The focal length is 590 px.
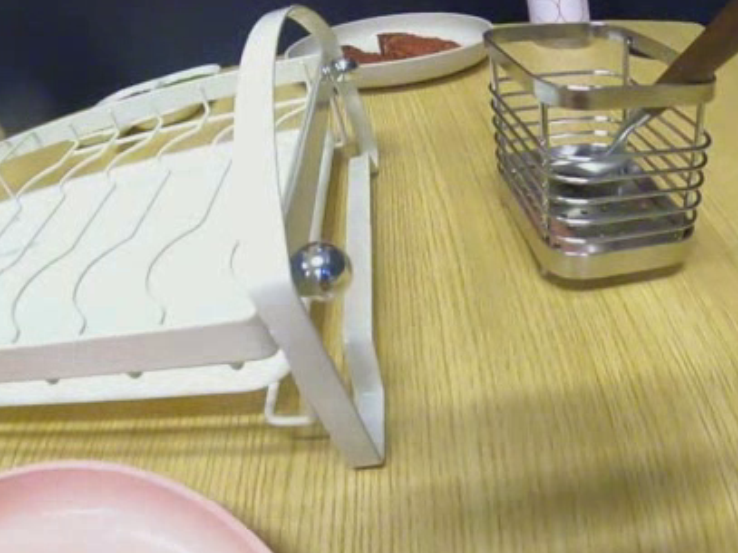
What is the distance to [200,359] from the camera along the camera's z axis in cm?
14.5

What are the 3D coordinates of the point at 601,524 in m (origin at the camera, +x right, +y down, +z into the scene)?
(0.071, 0.080, 0.151)

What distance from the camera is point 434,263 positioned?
26.6 centimetres

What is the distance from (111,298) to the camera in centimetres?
28.7

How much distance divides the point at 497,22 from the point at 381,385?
63.2cm

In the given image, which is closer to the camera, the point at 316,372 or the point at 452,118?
the point at 316,372

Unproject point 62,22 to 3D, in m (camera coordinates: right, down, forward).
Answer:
(-0.398, -0.422, 0.670)

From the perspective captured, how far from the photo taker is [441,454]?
182mm

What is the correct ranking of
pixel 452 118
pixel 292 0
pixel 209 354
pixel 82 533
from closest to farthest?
pixel 209 354 < pixel 82 533 < pixel 452 118 < pixel 292 0

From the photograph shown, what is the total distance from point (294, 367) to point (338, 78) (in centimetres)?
23.0

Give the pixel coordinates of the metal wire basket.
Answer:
[599,160]

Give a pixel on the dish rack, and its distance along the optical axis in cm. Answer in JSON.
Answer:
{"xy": [71, 269], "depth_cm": 31.8}

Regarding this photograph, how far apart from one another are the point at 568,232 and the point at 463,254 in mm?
55

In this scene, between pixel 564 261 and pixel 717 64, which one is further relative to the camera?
pixel 564 261

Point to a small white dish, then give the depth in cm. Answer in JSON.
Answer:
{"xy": [416, 40], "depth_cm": 52.0}

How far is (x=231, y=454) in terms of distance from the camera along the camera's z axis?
195 mm

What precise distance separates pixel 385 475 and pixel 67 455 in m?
0.13

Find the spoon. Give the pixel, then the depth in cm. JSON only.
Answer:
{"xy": [737, 26], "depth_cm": 12.8}

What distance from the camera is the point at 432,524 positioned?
16.2 centimetres

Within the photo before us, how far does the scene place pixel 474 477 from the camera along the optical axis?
0.17 meters

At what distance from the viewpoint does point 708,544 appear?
0.14m
